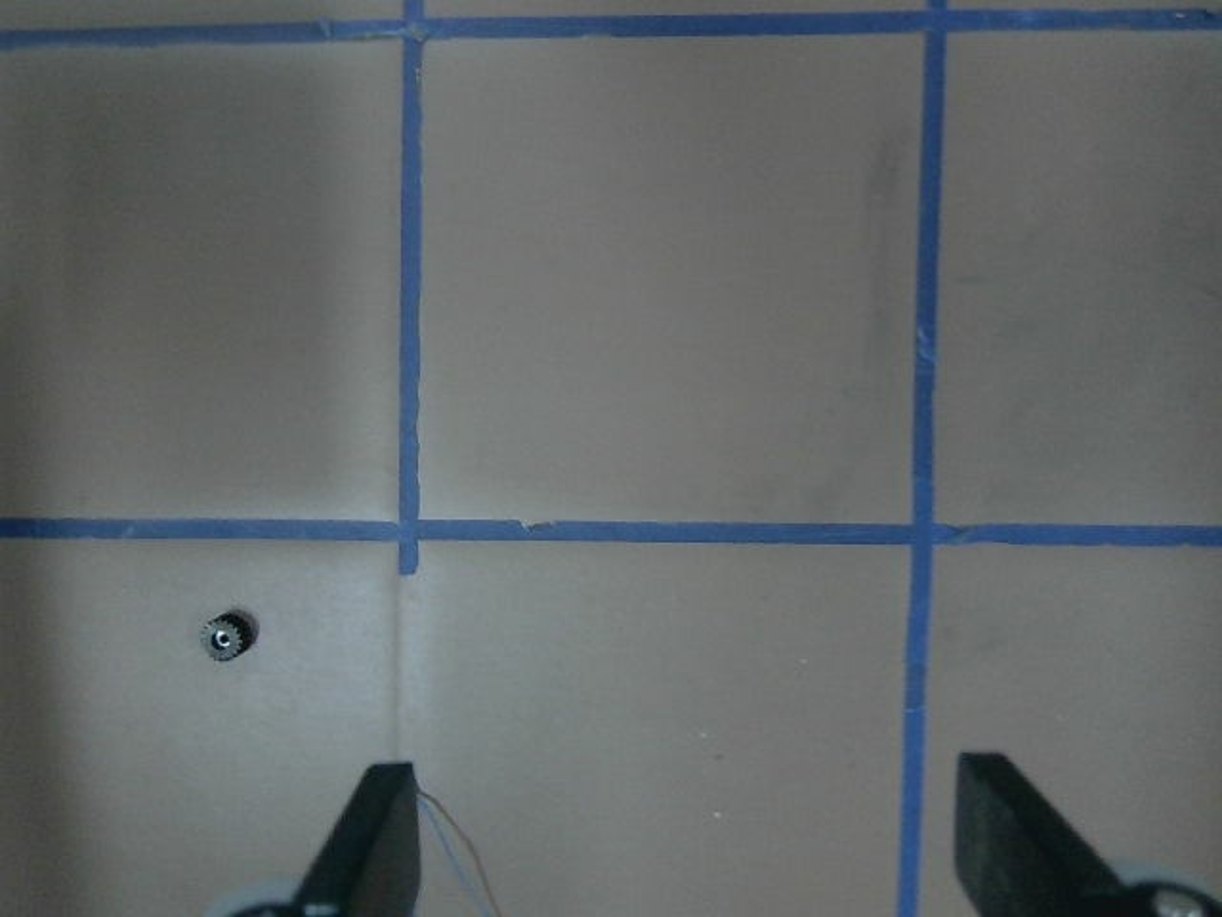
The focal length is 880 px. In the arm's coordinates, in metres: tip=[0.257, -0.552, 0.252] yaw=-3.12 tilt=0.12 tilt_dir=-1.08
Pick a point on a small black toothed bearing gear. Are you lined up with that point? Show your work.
Small black toothed bearing gear: pixel (226, 635)
Spot straight below the gripper: (673, 586)
Gap right in the image ~ -0.217 m
Gap up in the image ~ -0.020 m
Image right, in the arm's axes = (cos(yaw), sin(yaw)) = (cos(-3.12), sin(-3.12)) = (-1.000, -0.022)
Image up, in the arm's axes = (-sin(yaw), cos(yaw)) = (0.022, -1.000)
Move = gap right * image right + gap up * image up = -0.217 * (-1.000, -0.022) + (-0.020) * (0.022, -1.000) = (0.217, 0.025) m
New position = tip + move = (0.257, -0.552) + (0.217, 0.025) = (0.474, -0.527) m
Length of the move = sqrt(0.217**2 + 0.025**2) = 0.218 m
Lined up (within 0.02 m)? 0.218 >= 0.02, so no
